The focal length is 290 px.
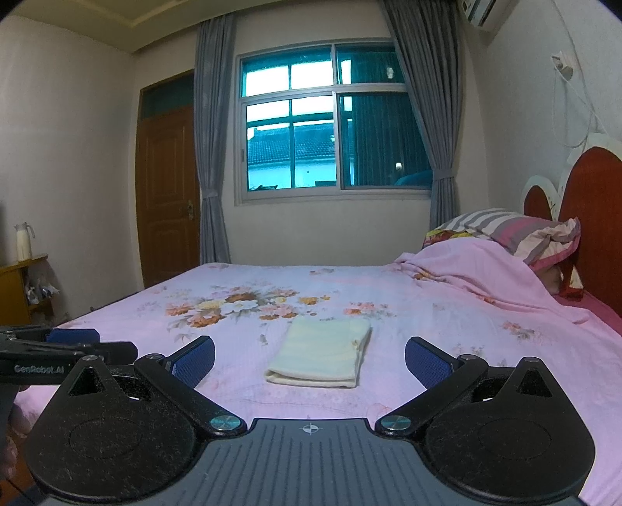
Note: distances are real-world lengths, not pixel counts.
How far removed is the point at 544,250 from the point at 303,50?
98.48 inches

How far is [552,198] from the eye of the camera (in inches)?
38.24

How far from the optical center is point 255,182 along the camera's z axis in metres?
2.41

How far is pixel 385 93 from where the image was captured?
203.2cm

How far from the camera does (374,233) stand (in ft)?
7.18

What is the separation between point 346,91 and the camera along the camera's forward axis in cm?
209.0

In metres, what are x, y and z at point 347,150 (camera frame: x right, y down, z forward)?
(0.309, -0.986, 2.208)

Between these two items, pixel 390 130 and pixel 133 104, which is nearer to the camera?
pixel 390 130

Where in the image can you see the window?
[334, 120]

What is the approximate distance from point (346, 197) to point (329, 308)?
4.793ft

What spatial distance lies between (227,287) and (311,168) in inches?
57.17

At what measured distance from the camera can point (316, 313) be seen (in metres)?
0.88

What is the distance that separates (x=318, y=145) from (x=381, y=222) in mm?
823

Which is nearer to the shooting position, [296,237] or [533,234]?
[533,234]

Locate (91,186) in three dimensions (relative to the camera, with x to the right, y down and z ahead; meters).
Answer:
(-2.070, -0.809, 2.085)

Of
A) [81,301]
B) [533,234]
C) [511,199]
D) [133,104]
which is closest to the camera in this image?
[533,234]

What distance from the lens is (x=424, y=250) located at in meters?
1.23

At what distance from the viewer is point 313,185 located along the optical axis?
2318 millimetres
